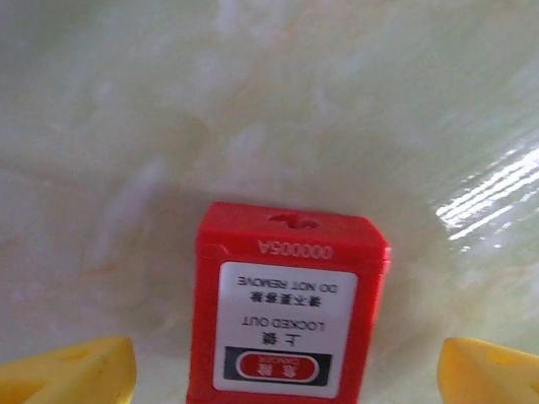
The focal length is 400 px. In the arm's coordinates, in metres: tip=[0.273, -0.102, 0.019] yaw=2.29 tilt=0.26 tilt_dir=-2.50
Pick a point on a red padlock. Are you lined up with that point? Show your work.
Red padlock: at (286, 314)
Going straight down, the gripper lands at: (285, 331)
Offset right in the image ≈ 0.000 m
Offset up in the image ≈ 0.012 m
Image right, in the arm's axes = (cos(yaw), sin(yaw)) = (cos(2.29), sin(2.29)) = (-0.659, 0.752)
Image up, in the arm's axes = (-sin(yaw), cos(yaw)) = (-0.752, -0.659)
Move = offset right × image right + offset up × image up = 0.000 × (-0.659, 0.752) + 0.012 × (-0.752, -0.659) = (-0.009, -0.008) m
New position = tip + move = (0.273, -0.102) + (-0.009, -0.008) = (0.264, -0.110) m
Distance to move = √((-0.009)² + (-0.008)²) = 0.012 m
Lined up (within 0.02 m)? 0.012 < 0.02, so yes
